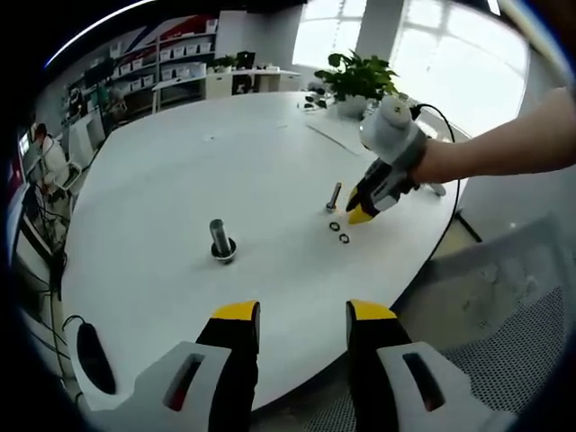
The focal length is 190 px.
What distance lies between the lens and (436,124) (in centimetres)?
189.3

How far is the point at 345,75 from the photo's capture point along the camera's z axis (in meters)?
0.704

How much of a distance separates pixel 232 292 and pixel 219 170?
27.9 centimetres

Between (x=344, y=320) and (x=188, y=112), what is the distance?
955mm

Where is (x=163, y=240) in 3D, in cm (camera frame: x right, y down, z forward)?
(-22.3, 3.7, 25.4)

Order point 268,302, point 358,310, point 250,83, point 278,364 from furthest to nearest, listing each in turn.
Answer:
point 250,83 → point 268,302 → point 278,364 → point 358,310

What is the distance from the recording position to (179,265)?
0.767 ft

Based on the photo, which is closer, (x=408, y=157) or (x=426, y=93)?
(x=408, y=157)

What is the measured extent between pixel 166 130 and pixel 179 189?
43.1 centimetres

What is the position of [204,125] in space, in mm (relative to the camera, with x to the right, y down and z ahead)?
(-340, -334, 568)

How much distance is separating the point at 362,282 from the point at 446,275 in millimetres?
1336

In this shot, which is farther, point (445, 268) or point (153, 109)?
point (153, 109)

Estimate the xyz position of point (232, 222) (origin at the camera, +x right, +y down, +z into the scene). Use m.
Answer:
(-0.110, 0.007, 0.302)

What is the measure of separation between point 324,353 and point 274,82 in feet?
11.711

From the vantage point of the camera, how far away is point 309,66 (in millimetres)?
3215

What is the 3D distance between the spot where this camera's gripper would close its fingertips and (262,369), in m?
0.134

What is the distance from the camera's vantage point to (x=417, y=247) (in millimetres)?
322

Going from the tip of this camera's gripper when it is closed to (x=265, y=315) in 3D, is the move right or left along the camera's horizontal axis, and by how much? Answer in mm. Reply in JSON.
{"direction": "left", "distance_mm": 39}

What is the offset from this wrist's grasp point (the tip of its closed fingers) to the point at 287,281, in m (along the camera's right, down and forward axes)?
(-0.013, 0.035, 0.125)

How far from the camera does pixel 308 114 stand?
754mm

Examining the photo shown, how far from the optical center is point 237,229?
0.295 metres

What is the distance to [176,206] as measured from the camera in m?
0.306

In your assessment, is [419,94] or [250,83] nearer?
[419,94]

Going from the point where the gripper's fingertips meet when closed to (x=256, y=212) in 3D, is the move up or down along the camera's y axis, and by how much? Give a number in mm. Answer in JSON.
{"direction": "up", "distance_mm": 60}

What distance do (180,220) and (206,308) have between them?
166mm

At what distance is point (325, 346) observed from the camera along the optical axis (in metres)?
0.194

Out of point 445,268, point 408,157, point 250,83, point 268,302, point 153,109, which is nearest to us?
point 408,157
